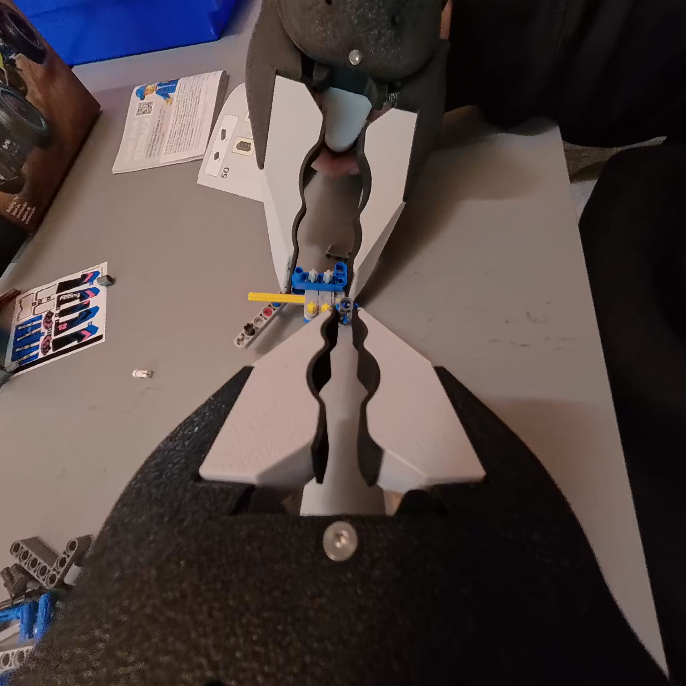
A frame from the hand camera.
* **distance the small dark grey bush at column 346, row 304 to the grey beam at column 259, row 323:** 61 millimeters
* **nearest to cam (the grey beam at column 259, row 323|the small dark grey bush at column 346, row 304):** the small dark grey bush
* **pixel column 251, row 197 vs pixel column 36, row 596 closest:** pixel column 36, row 596
* **pixel column 555, row 120 distance from lens:** 220 millimeters
